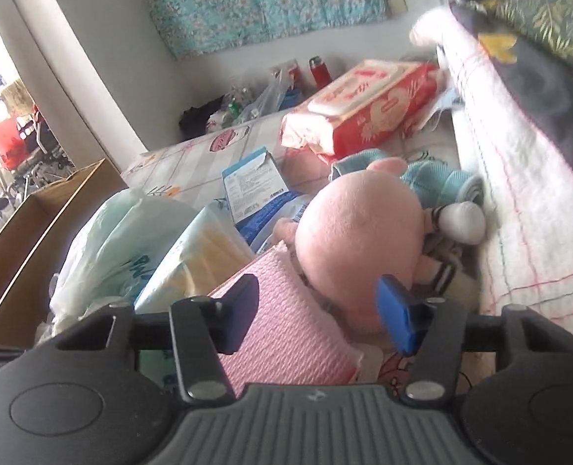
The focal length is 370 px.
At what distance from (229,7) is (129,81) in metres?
0.636

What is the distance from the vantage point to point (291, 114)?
1.432ft

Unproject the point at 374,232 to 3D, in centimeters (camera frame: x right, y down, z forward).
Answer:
(5.4, 0.0, 22.5)

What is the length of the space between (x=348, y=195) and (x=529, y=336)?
175 millimetres

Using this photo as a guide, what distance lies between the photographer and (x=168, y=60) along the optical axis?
1888 mm

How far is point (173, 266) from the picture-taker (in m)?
0.258

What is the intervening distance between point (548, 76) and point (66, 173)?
7.473 ft

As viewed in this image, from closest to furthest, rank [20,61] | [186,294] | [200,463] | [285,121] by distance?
[200,463] → [186,294] → [285,121] → [20,61]

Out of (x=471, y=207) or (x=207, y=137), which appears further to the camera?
(x=207, y=137)

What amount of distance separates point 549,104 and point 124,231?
0.368 metres

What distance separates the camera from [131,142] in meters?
1.720

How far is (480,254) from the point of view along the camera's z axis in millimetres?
212

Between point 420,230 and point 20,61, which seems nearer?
point 420,230

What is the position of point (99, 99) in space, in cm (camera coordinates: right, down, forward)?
(-92.5, -62.0, 156.1)

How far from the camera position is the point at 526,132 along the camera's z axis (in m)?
0.210

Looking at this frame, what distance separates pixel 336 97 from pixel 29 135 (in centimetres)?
226.9

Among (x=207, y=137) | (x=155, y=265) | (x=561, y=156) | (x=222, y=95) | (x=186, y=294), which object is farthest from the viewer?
(x=222, y=95)

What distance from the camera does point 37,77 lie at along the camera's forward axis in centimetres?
141.2

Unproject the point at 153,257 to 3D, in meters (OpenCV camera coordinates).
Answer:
(-0.117, 0.023, 0.310)

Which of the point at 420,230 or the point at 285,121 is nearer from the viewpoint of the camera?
the point at 420,230

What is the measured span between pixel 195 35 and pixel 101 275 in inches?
72.44

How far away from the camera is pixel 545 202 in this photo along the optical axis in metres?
0.181

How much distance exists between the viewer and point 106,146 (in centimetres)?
176.7
